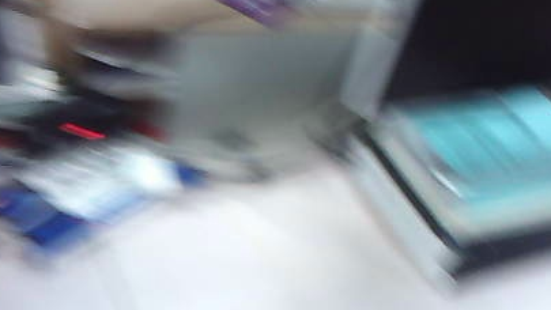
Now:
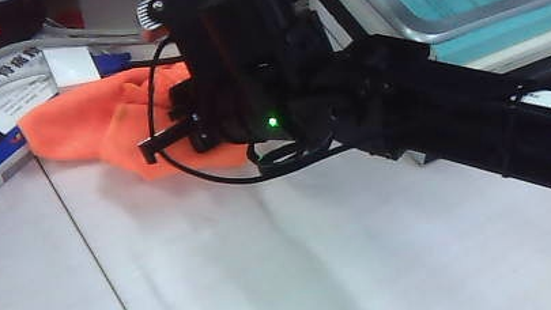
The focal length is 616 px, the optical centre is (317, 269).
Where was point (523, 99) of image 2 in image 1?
moved
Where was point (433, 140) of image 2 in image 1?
moved
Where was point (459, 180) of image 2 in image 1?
out of view
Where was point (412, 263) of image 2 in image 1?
out of view
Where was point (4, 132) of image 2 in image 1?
[88, 220]
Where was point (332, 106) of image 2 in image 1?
moved
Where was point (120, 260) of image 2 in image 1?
out of view
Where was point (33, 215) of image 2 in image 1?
[100, 294]
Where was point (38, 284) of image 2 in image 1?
out of view
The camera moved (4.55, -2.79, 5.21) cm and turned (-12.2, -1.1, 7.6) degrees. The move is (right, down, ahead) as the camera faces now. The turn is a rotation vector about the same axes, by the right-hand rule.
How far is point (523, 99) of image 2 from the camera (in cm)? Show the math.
In image 1: it moved, so can't triangulate
Depth ≈ 34.8 cm
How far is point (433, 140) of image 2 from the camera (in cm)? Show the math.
In image 1: it moved, so can't triangulate
Depth ≈ 37.7 cm
